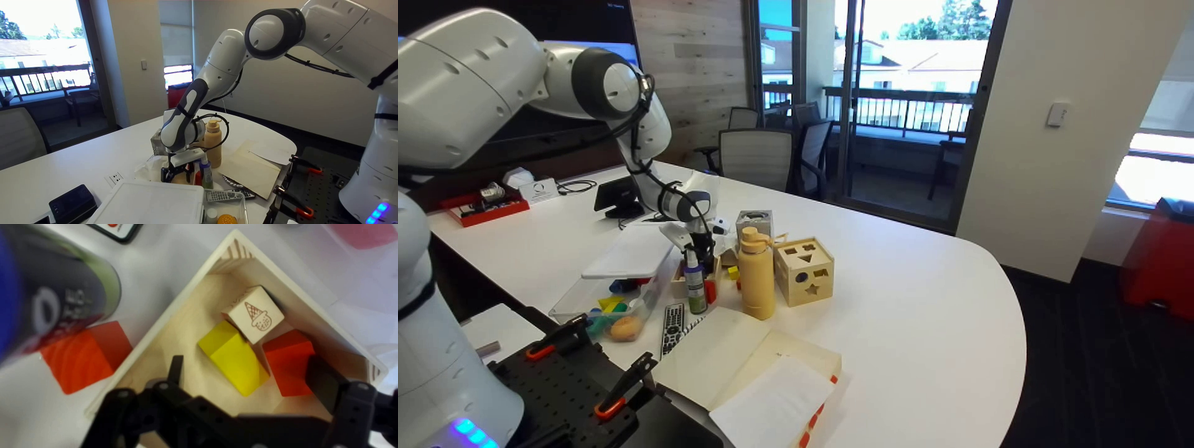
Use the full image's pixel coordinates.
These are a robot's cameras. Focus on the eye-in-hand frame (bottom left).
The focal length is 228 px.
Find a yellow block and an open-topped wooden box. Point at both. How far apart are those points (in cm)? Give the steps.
Yellow block: at (234, 359), depth ≈ 16.1 cm
Open-topped wooden box: at (190, 317), depth ≈ 17.7 cm
Offset in the image plane ≈ 4.4 cm
Depth offset = 17.7 − 16.1 = 1.6 cm
Straight-line distance = √(offset in the image plane² + depth offset²) = √(4.4² + 1.6²) = 4.7 cm
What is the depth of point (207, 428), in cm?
8.1
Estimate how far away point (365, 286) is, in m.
0.191
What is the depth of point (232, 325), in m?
0.167
